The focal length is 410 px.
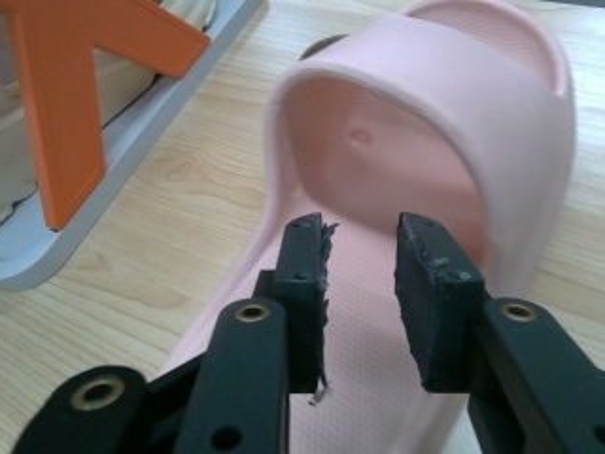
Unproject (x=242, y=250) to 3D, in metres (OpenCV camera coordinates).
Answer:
(-0.027, 0.011, 0.188)

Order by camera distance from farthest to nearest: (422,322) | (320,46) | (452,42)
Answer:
(320,46), (452,42), (422,322)

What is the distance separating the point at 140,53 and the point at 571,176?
215mm

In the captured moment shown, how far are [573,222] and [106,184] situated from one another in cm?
21.8

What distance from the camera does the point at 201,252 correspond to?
0.192m

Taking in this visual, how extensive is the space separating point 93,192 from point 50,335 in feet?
0.227

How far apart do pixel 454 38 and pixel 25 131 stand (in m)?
0.194

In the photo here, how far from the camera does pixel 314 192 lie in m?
0.180

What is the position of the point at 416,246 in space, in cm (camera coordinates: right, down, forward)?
(2.5, 0.4, 8.9)

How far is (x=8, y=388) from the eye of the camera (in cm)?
17.6

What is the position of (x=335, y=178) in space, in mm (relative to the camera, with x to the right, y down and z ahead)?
(15, -21, 182)

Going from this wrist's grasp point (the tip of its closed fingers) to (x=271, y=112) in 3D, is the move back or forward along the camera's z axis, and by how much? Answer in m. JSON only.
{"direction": "forward", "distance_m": 0.021}

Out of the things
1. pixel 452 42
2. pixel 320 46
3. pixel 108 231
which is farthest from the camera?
pixel 320 46

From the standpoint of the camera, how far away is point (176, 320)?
0.177 meters

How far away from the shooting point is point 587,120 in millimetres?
187

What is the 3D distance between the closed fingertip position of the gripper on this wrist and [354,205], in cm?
7.1

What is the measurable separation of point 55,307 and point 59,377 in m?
0.034

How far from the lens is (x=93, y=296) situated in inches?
7.54

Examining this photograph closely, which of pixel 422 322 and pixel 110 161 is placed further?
pixel 110 161

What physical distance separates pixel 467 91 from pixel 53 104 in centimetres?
16.5

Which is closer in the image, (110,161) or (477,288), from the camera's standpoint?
(477,288)

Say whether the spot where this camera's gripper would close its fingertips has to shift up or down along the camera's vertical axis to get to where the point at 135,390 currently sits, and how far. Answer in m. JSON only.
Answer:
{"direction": "down", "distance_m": 0.017}

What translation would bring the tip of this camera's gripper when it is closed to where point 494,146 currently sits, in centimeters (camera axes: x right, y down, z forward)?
(3.5, -2.8, -0.5)

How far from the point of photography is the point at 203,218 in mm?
202

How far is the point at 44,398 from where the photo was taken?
0.170 meters

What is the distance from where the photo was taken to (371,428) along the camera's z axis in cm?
14.0

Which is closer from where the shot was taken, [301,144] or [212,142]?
[301,144]
